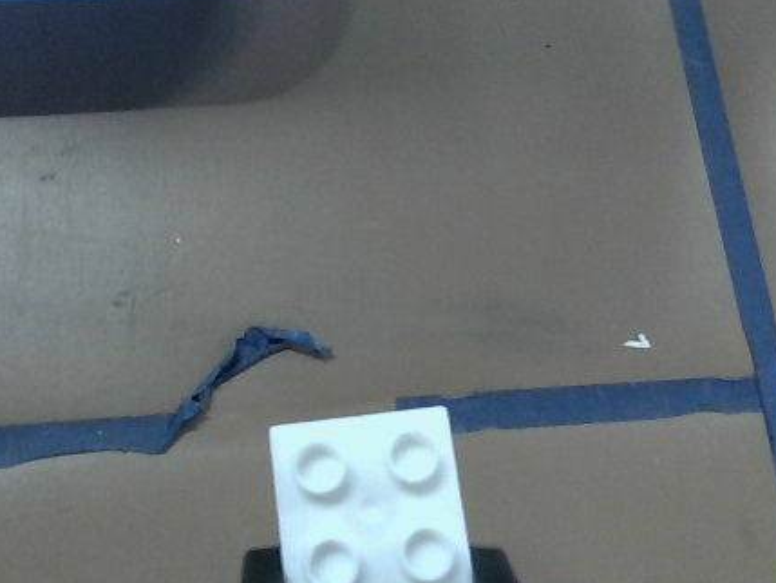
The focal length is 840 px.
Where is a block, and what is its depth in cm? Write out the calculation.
Position in the image: (371, 524)
Edge pixels: (279, 522), (460, 499)
Apparent size = √((460 - 279)² + (522 - 499)²) = 182 px
Real size ≈ 3.1 cm
Depth = focal length × real size / apparent size = 840 × 3.1 / 182 = 14.3 cm
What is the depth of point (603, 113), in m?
0.245
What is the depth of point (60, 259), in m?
0.217
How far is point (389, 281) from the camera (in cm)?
22.5
